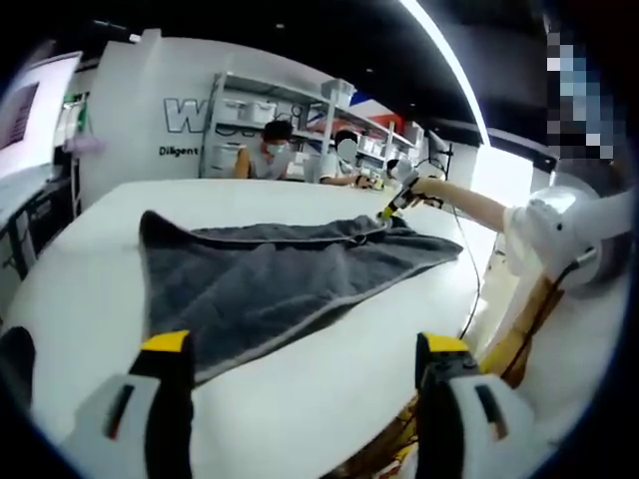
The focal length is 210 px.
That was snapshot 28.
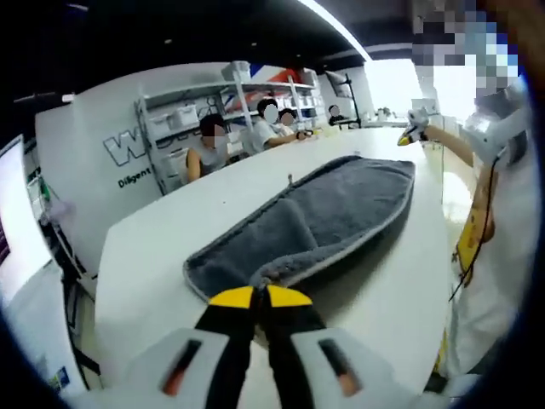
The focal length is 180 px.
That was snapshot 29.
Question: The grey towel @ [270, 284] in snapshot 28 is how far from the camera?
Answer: The depth is 23.6 cm.

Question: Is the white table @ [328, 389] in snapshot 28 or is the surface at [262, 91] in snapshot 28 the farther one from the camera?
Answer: That's the surface at [262, 91] in snapshot 28.

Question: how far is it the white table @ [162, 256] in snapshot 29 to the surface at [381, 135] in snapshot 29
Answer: It's about 154.7 cm.

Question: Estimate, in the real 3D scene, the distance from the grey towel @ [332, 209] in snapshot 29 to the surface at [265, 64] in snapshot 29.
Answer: I get 525.1 cm.

